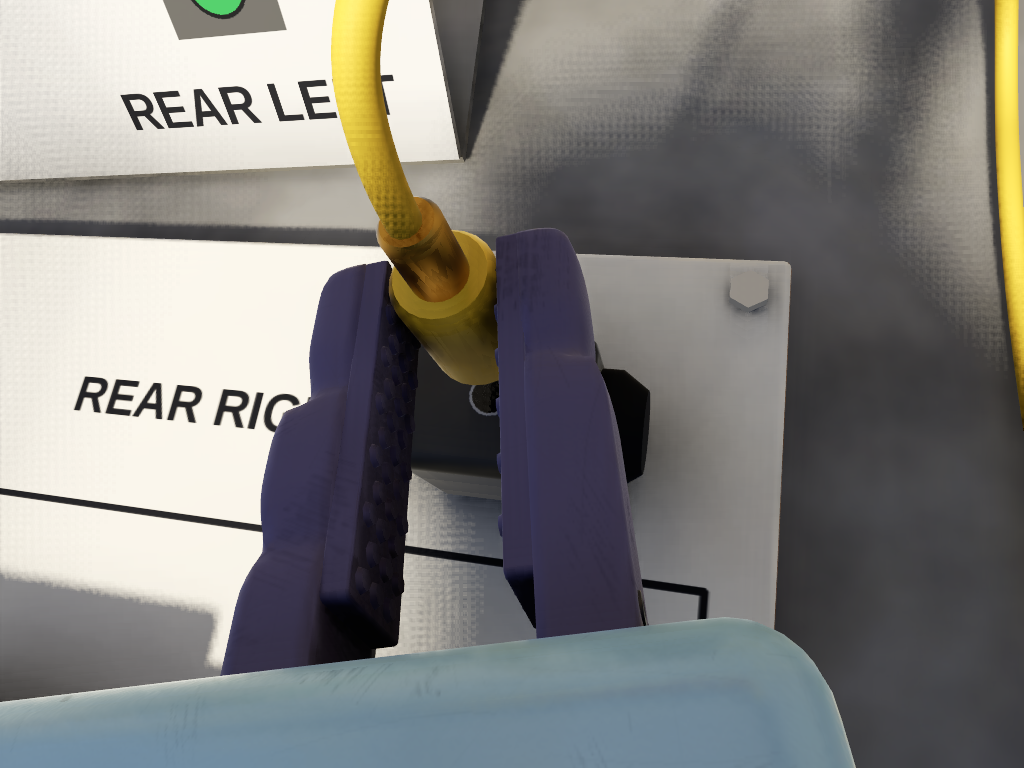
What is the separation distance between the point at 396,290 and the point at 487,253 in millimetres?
14

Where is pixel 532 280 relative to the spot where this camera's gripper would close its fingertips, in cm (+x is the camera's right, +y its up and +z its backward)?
(0.4, -0.3, 1.5)

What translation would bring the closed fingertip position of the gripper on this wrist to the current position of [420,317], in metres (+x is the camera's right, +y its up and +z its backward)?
(-0.012, -0.008, 0.010)

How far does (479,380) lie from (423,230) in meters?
0.037

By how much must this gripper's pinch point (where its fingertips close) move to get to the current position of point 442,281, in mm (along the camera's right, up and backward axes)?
(-8, -3, 15)

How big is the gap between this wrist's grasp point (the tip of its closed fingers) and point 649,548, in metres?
0.081

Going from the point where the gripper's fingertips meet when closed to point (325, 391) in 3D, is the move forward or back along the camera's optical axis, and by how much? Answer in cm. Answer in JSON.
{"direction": "back", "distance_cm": 1.8}

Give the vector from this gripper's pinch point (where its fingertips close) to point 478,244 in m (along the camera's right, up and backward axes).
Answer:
(-0.004, 0.003, 0.008)

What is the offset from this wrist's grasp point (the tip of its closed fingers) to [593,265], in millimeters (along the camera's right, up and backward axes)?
(23, 14, -76)

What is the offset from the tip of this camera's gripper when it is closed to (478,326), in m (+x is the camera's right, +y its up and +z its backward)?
(-0.004, -0.009, 0.008)

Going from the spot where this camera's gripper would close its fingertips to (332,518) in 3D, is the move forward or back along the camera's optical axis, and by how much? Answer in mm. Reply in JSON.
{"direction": "back", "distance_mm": 32}

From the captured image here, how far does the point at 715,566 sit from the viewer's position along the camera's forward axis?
0.164 metres

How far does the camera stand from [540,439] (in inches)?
3.34

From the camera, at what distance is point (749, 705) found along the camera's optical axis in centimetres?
5.1

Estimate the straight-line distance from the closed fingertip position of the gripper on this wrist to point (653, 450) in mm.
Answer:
75

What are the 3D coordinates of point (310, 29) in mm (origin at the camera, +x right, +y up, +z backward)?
(-57, 100, -211)

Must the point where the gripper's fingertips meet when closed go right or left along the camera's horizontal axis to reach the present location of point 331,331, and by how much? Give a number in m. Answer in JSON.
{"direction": "left", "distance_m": 0.024}

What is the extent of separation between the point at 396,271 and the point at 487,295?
15mm

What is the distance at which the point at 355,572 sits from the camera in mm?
82

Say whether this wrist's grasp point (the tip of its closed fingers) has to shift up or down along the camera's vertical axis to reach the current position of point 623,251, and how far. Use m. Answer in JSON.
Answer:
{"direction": "up", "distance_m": 0.021}
